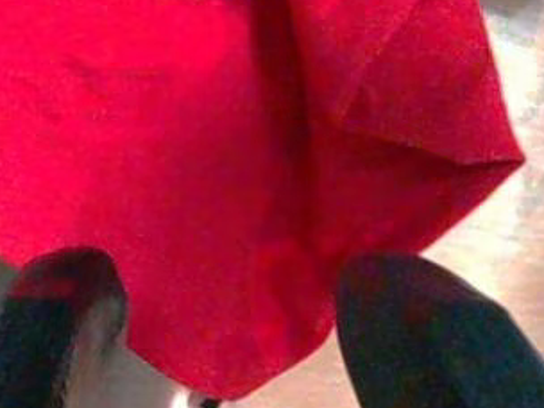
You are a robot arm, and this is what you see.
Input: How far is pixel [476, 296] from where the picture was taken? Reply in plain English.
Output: Pixel [476, 296] is at a depth of 3.2 inches.
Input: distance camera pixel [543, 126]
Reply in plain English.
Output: The camera's distance to pixel [543, 126] comes out to 12.1 inches.
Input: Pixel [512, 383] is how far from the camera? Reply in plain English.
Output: From where the picture was taken, pixel [512, 383] is about 2.8 inches away.
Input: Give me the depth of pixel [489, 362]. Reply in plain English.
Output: The range from the camera to pixel [489, 362] is 2.8 inches.
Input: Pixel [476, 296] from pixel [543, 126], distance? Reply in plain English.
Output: The vector from pixel [476, 296] to pixel [543, 126] has a length of 9.6 inches.
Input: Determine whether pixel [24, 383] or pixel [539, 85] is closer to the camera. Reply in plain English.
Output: Comparing pixel [24, 383] with pixel [539, 85], the nearer to the camera is pixel [24, 383].
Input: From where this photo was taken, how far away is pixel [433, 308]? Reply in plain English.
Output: From the viewpoint of this photo, pixel [433, 308] is 3.2 inches away.
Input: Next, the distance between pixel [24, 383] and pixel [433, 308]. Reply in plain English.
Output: The vector from pixel [24, 383] to pixel [433, 308] has a length of 1.7 inches.
